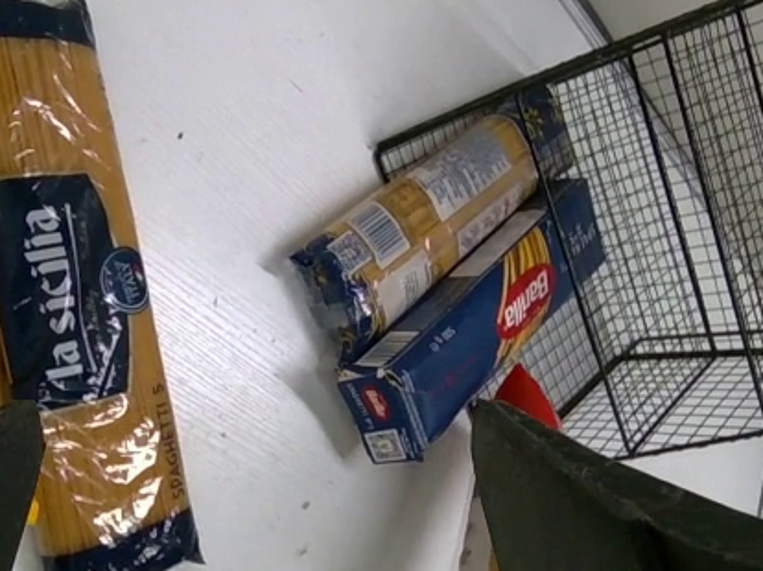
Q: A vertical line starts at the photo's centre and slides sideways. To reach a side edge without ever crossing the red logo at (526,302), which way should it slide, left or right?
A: left
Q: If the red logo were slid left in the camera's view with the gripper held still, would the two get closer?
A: yes
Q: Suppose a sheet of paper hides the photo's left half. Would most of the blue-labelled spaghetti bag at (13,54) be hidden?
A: yes
